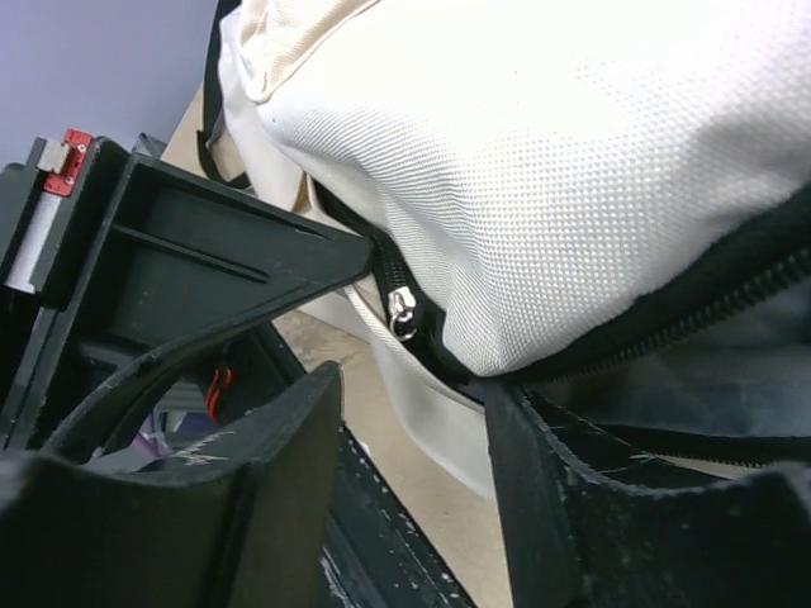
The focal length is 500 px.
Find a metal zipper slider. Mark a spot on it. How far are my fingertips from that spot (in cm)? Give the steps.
Where the fingertips would meet: pixel (411, 372), depth: about 14.9 cm
Metal zipper slider: pixel (401, 298), depth: about 15.8 cm
Forward = object depth - fingertip depth = 15.8 - 14.9 = 0.9 cm
Right of the fingertips: about -0.3 cm
Down from the fingertips: about -2.2 cm
Straight-line distance = sqrt(forward^2 + right^2 + down^2) = sqrt(0.9^2 + (-0.3)^2 + (-2.2)^2) = 2.4 cm
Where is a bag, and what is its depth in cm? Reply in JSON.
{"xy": [573, 177], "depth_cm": 8.9}
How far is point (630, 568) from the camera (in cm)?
5.5
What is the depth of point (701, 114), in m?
0.074
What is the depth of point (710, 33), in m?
0.074
